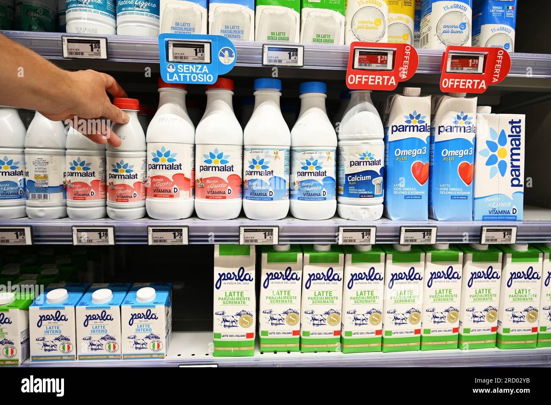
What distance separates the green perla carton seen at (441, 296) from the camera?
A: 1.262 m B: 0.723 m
B
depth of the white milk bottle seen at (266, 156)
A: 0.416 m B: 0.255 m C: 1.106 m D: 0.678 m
D
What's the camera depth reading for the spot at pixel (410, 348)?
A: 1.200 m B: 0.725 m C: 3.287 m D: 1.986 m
B
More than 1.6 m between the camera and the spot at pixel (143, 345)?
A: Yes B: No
B
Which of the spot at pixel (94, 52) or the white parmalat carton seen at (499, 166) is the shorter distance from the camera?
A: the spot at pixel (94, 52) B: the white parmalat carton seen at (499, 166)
A
